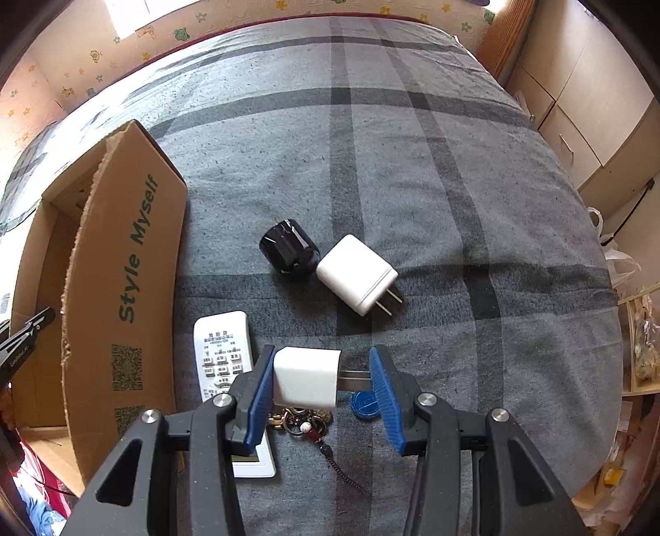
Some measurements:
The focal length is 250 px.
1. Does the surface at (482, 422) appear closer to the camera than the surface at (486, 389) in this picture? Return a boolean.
true
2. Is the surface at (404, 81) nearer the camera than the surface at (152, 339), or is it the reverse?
surface at (152, 339)
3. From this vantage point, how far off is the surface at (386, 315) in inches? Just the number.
7.5
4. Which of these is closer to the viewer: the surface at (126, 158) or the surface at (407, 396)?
surface at (407, 396)
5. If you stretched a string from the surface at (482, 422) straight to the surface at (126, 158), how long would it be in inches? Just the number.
10.7
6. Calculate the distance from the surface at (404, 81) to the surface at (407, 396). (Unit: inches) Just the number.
17.6
